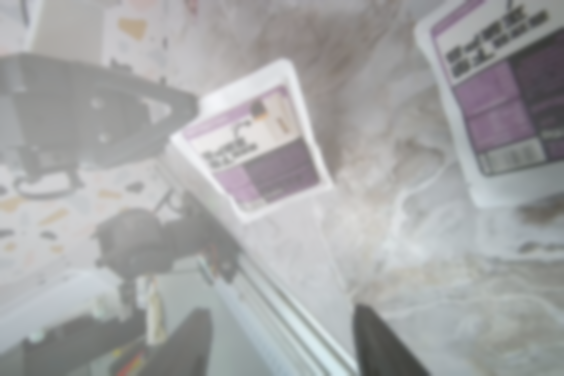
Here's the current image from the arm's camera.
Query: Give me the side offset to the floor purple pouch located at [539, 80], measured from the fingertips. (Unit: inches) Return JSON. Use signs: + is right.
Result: {"right_in": 4.9}
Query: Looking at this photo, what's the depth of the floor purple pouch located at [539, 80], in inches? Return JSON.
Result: {"result_in": 4.7}
